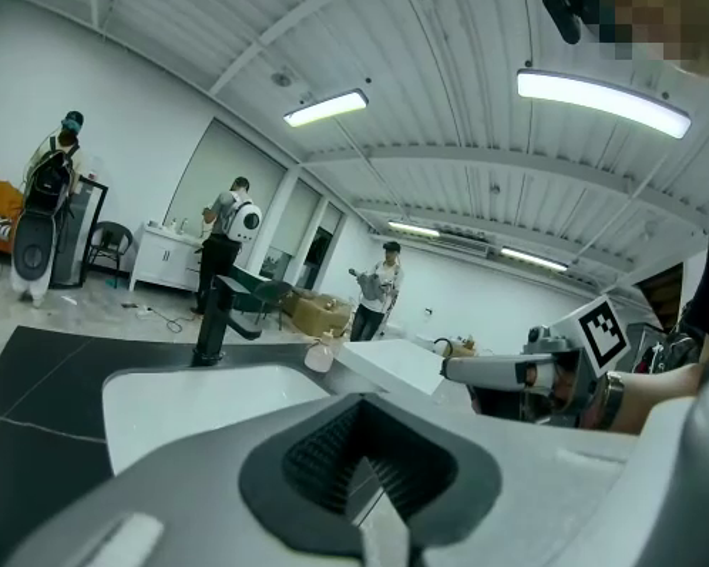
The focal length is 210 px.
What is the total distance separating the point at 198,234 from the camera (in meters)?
2.826

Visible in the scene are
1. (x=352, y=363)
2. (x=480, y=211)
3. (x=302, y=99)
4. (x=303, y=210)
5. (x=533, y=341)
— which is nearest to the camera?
(x=533, y=341)

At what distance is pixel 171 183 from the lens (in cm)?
225.4

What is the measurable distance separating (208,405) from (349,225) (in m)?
4.828

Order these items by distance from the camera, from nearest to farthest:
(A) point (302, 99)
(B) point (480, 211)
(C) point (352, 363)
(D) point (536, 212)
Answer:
(C) point (352, 363)
(A) point (302, 99)
(D) point (536, 212)
(B) point (480, 211)

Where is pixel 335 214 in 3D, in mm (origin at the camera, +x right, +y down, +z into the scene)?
(-452, -1624, 4912)

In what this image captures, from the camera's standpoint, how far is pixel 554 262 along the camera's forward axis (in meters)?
2.741

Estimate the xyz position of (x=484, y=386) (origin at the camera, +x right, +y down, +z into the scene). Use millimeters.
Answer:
(122, 97, 172)

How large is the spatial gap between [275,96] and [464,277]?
4.551m

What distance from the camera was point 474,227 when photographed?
3365mm

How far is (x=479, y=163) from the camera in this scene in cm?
194.3

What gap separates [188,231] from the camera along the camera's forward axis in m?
2.686

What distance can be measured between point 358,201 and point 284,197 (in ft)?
5.537

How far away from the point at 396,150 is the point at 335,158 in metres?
1.047

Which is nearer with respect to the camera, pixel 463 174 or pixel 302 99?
pixel 302 99

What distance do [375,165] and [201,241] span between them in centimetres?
278.9

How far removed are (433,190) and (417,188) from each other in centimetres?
28.1

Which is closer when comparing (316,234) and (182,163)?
(182,163)

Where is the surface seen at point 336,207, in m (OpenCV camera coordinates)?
(-0.410, -1.750, 4.777)

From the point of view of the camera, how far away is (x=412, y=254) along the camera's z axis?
4.872m

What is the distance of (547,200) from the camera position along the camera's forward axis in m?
2.106

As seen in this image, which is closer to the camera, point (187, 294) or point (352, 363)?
point (352, 363)

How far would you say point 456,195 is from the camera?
3.080 metres
